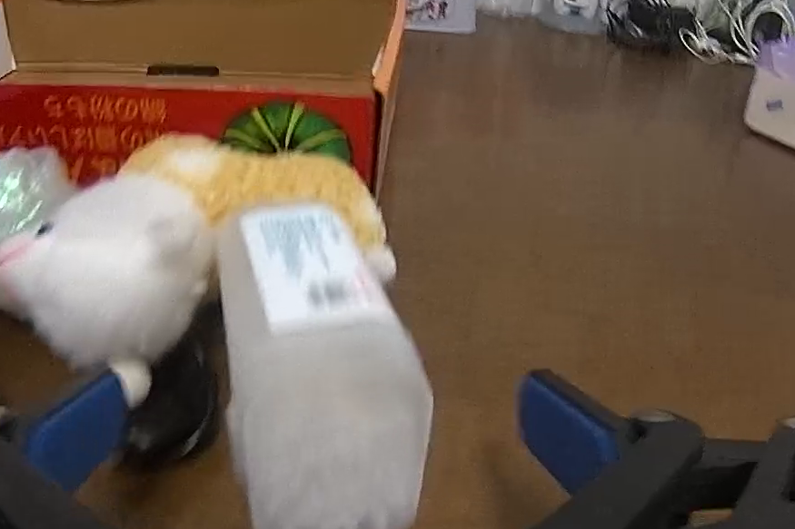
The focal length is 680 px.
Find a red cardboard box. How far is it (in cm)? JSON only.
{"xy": [120, 43], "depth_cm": 50.0}
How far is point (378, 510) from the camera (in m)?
0.157
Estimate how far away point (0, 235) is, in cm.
21.7
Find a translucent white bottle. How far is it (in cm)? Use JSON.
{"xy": [332, 403], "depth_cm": 14.2}
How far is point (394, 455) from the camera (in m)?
0.149
